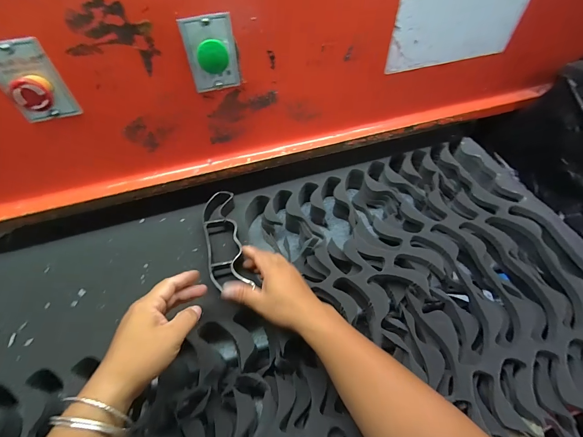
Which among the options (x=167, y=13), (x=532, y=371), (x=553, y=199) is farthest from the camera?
(x=553, y=199)

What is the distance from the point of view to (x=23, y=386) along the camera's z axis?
1.203 feet

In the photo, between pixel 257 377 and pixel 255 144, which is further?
pixel 255 144

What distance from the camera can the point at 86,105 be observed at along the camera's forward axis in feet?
1.254

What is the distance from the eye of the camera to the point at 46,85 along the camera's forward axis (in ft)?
1.132

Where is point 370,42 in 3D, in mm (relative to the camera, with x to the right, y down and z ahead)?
(119, -264, 432)

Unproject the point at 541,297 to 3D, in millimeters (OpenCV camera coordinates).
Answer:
(384, 122, 442)

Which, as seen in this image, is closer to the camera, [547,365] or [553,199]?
[547,365]

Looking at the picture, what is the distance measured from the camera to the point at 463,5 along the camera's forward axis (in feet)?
1.429

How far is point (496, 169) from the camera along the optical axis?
58.4 centimetres

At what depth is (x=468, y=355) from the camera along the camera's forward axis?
41.0 centimetres

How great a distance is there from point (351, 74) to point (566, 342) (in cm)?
49.8

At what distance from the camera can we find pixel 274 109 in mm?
468

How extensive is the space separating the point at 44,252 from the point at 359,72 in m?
0.597

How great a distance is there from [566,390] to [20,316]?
2.489 feet

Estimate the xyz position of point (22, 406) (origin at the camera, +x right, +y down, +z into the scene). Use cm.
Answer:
(-33.4, 23.3, 35.8)

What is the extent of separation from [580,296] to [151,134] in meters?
0.698

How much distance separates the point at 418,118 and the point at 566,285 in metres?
0.371

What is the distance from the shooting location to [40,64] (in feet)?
1.084

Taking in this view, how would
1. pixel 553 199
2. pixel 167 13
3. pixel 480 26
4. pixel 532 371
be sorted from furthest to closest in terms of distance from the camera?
pixel 553 199
pixel 480 26
pixel 532 371
pixel 167 13

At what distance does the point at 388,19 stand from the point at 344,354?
46.2 cm

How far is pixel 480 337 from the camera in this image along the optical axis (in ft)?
1.367

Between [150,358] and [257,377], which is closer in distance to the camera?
[150,358]
